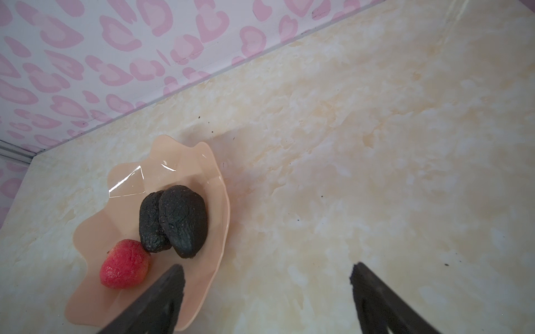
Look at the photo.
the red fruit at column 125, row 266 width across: 52 mm
